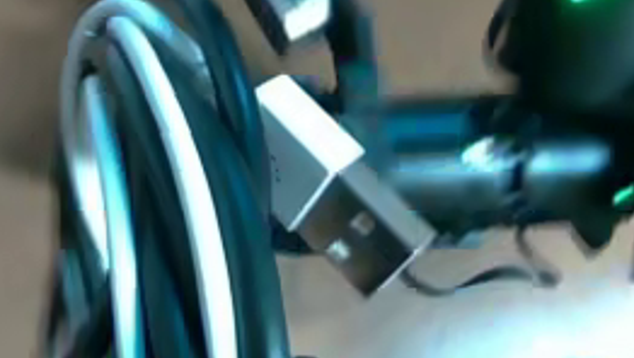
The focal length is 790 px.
- the point at x=400, y=209 camera depth (inches): 10.5
- d(the point at x=211, y=221, the point at x=180, y=185) (inches): 0.2
- lens-to-point at x=160, y=245 distance (inches): 3.3
- distance camera to the point at x=412, y=305 (inches): 21.9
- the point at x=15, y=356 z-depth (inches): 13.7
- distance from camera to the point at x=211, y=221 (inches): 3.2
- depth of the point at x=153, y=168 (inches): 3.3
